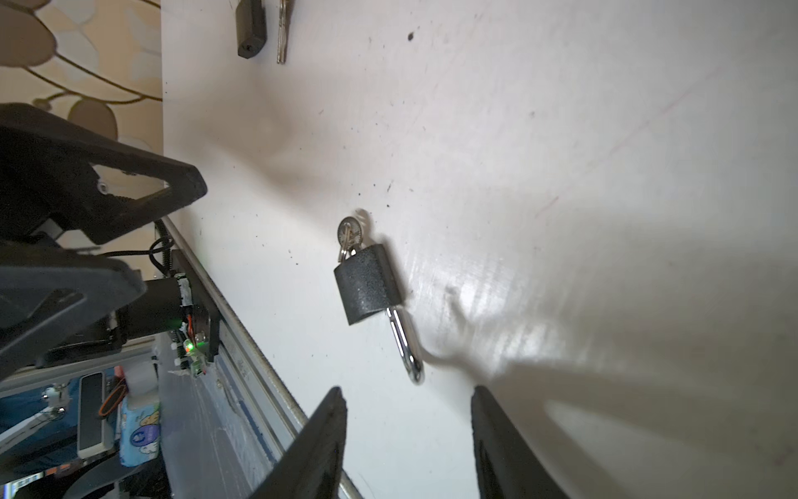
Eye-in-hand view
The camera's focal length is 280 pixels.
### How much should the hand move in the plane normal to the approach direction to point right at the key at (347, 229)?
Options: right: 30 millimeters, then up: 27 millimeters | left: 30 millimeters, then up: 27 millimeters | right: 30 millimeters, then down: 27 millimeters | left: 30 millimeters, then down: 27 millimeters
left: 30 millimeters, then up: 27 millimeters

### how far forward must the claw go to be level with the key at (347, 229)
Options: 125 millimeters | 25 millimeters | 43 millimeters | 73 millimeters
73 millimeters

### For the shackle at (403, 341), what's the left/right correction for the gripper?
Left: 1 millimeter.

